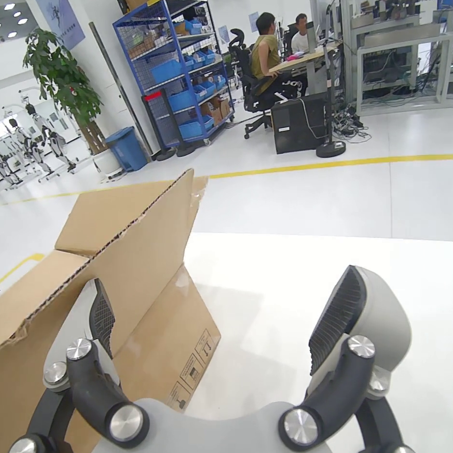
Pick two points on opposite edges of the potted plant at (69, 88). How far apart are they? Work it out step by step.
True size ~ 55.3 cm
Endpoints: (52, 100), (87, 77)
Size in pixels = sqrt((87 - 52)**2 + (100 - 77)**2) = 42 px
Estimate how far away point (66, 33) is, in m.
2.749
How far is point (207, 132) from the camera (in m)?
3.355
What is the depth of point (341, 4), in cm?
229.7
